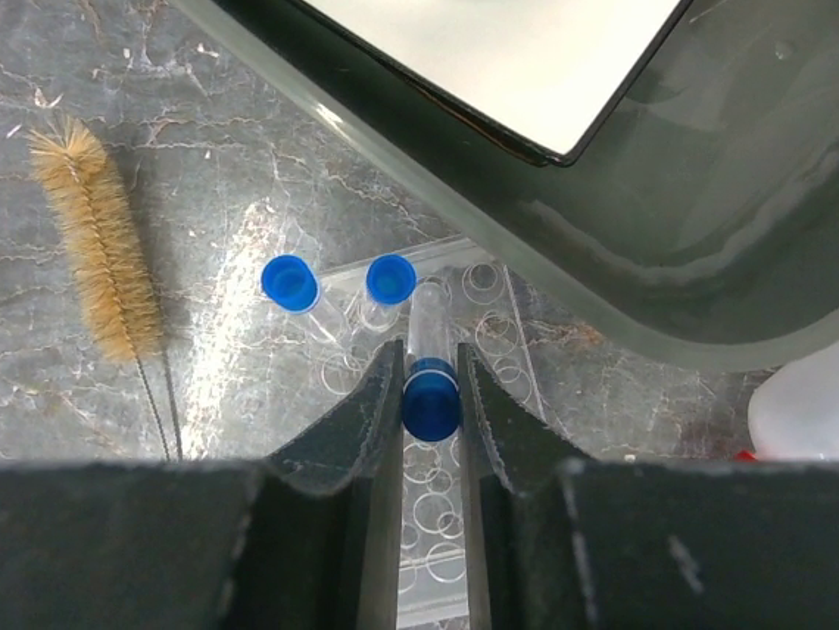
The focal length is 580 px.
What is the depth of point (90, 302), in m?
0.22
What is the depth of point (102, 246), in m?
0.22
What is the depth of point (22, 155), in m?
0.24
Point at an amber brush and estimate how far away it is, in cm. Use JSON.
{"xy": [81, 181], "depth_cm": 21.5}
